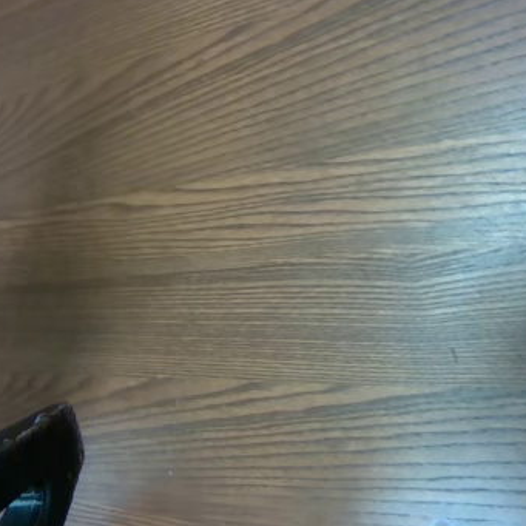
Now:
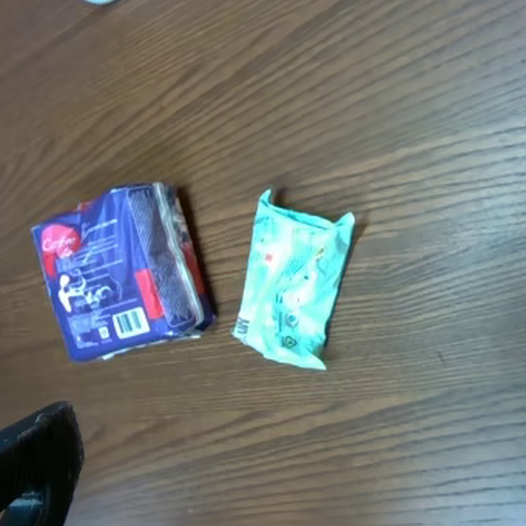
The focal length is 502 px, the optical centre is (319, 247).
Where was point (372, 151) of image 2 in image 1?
[416, 138]
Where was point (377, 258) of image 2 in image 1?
[404, 246]
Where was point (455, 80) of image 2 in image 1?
[513, 80]
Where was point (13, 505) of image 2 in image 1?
on the gripper
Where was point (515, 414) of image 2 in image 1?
[521, 419]
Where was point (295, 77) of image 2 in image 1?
[347, 52]
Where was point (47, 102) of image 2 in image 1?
[78, 38]
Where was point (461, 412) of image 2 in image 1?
[466, 411]
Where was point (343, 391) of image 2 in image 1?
[348, 373]
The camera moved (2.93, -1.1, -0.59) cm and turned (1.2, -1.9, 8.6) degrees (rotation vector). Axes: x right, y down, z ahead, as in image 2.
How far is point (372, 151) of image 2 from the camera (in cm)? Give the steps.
Same point in image 1: (416, 138)
Lens distortion: small
Corrected for the turn = (416, 138) rotated by (-1.2, 1.9, -8.6) degrees = (416, 134)
Parallax in x = 416 - 372 = 44 px
Pixels from centre = 416 - 319 = 97 px
Depth = (focal length * move right - pixels from centre * move ahead) / parallax = (502 * 2.93 - 97 * (-0.59)) / 44 = (1470.86 - (-57.23)) / 44 = 1528.09 / 44 = 34.7 cm
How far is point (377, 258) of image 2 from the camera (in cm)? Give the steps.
Same point in image 1: (404, 246)
Lens distortion: small
Corrected for the turn = (404, 246) rotated by (-1.2, 1.9, -8.6) degrees = (421, 242)
Parallax in x = 421 - 377 = 44 px
Pixels from centre = 421 - 319 = 102 px
Depth = (focal length * move right - pixels from centre * move ahead) / parallax = (502 * 2.93 - 102 * (-0.59)) / 44 = (1470.86 - (-60.18)) / 44 = 1531.04 / 44 = 34.8 cm
